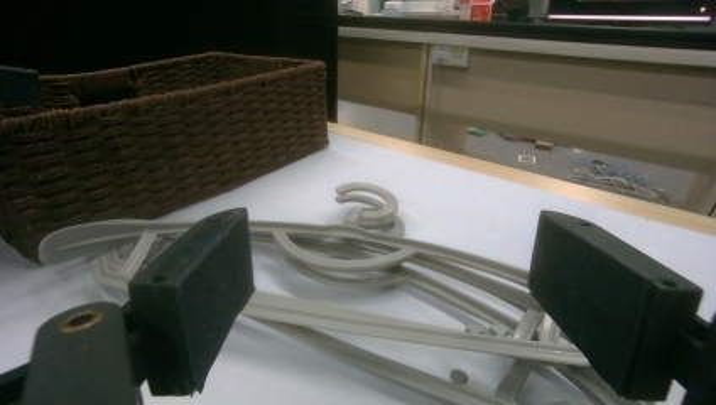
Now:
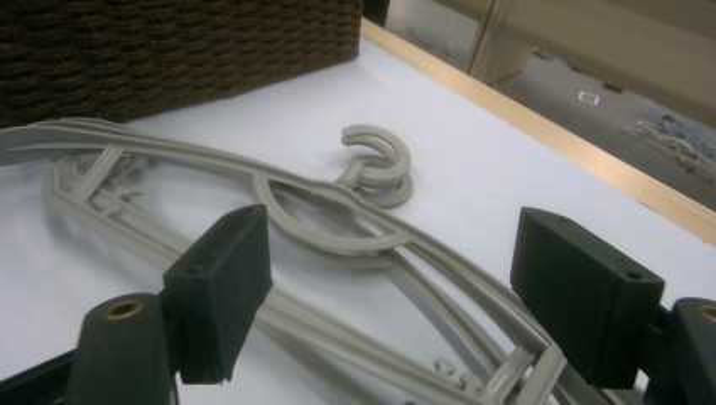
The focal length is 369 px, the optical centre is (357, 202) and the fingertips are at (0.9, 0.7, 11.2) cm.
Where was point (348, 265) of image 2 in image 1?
[365, 287]
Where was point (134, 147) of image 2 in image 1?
[166, 230]
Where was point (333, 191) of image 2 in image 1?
[342, 230]
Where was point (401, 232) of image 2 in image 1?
[405, 247]
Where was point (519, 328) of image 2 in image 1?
[527, 297]
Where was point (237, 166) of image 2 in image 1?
[256, 228]
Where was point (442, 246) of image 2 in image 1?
[445, 250]
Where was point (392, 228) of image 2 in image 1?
[397, 246]
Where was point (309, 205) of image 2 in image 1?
[323, 249]
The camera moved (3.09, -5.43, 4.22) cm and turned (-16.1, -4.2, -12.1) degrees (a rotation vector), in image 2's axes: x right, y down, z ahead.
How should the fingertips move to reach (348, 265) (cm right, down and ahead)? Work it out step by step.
In image 1: (365, 287)
Lens distortion: small
Corrected for the turn = (365, 287) rotated by (16.1, 4.2, 12.1) degrees = (385, 185)
Disparity in y = 185 − 265 = -80 px
Pixels from centre = 185 − 202 = -17 px
Depth = (focal length × move down − pixels from centre × move ahead) / disparity = (369 × (-5.43) − (-17) × 4.22) / (-80) = (-2003.67 − (-71.74)) / (-80) = -1931.93 / (-80) = 24.1 cm
Right of the camera = (x − centre x) × depth / focal length = (348 − 357) × 24.1 / 369 = -0.6 cm
Down from the camera = (y − centre y) × depth / focal length = (265 − 202) × 24.1 / 369 = 4.1 cm
Offset = (right, down, depth) − fingertips = (-0.6, 4.1, 24.1) − (0.9, 0.7, 11.2) = (-1.5, 3.4, 12.9) cm
Between the fingers? no
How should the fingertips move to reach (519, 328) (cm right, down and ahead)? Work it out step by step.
In image 1: (527, 297)
Lens distortion: small
Corrected for the turn = (527, 297) rotated by (16.1, 4.2, 12.1) degrees = (539, 229)
Disparity in y = 229 − 328 = -99 px
Pixels from centre = 229 − 202 = 27 px
Depth = (focal length × move down − pixels from centre × move ahead) / disparity = (369 × (-5.43) − 27 × 4.22) / (-99) = (-2003.67 − 113.94) / (-99) = -2117.61 / (-99) = 21.4 cm
Right of the camera = (x − centre x) × depth / focal length = (519 − 357) × 21.4 / 369 = 9.4 cm
Down from the camera = (y − centre y) × depth / focal length = (328 − 202) × 21.4 / 369 = 7.3 cm
Offset = (right, down, depth) − fingertips = (9.4, 7.3, 21.4) − (0.9, 0.7, 11.2) = (8.5, 6.6, 10.2) cm
Between the fingers? no
